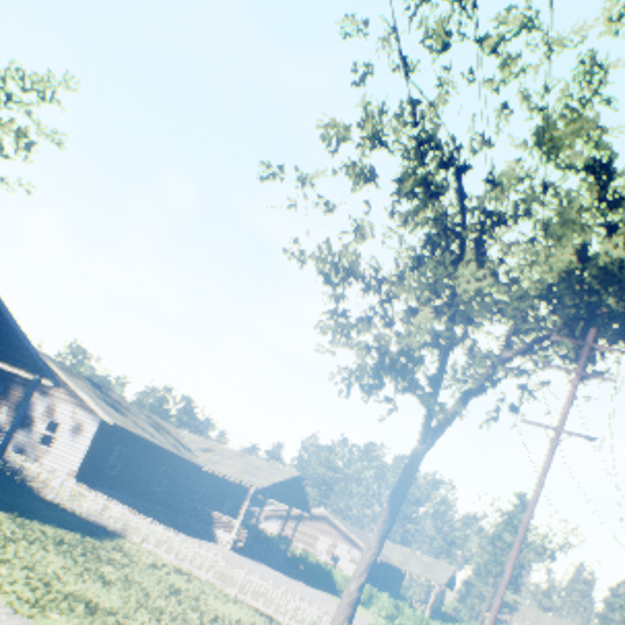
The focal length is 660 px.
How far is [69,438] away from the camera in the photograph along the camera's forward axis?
35.0 metres

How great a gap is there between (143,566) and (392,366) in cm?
1141

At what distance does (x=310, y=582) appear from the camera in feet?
151

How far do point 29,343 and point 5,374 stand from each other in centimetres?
1484

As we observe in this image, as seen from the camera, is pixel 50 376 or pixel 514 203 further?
pixel 50 376

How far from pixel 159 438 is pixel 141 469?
2192 millimetres

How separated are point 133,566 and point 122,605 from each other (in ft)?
15.1

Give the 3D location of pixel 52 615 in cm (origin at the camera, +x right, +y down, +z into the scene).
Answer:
(-530, 622, 1279)

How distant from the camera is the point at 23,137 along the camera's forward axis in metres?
45.6

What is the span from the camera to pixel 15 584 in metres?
13.7

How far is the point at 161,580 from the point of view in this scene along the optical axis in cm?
2163

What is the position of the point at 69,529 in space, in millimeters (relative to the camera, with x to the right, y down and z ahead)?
(-8519, 7717, 22612)

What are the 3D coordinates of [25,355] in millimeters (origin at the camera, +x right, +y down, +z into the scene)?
(-10709, 1916, 25736)

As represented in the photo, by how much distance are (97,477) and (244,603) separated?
46.9 ft

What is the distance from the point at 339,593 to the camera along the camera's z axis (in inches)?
1939

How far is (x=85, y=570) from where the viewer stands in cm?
1818

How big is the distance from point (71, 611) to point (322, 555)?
43.2m

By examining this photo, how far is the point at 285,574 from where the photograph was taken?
4174cm

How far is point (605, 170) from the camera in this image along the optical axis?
62.6 feet
